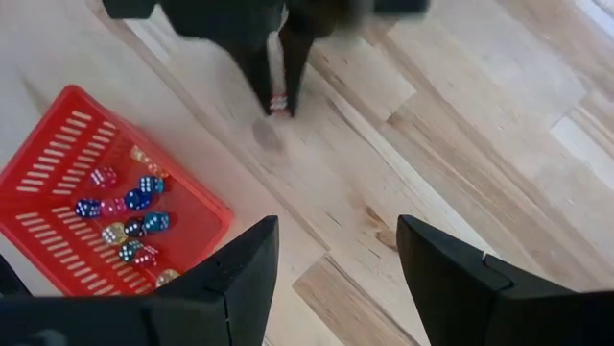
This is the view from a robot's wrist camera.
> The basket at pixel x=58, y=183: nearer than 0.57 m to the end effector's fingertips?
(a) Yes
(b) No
a
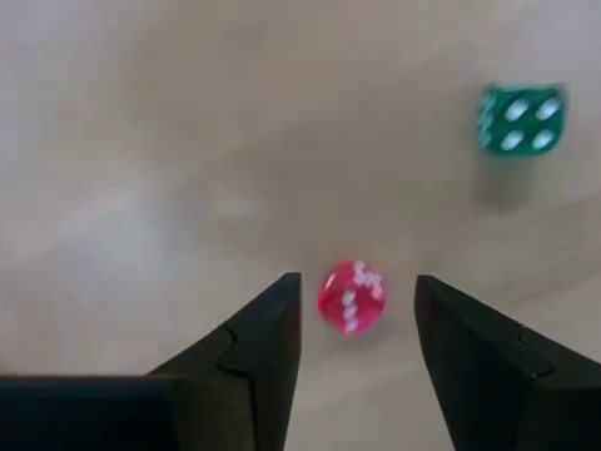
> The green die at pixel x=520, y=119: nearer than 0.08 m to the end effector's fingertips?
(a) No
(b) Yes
b
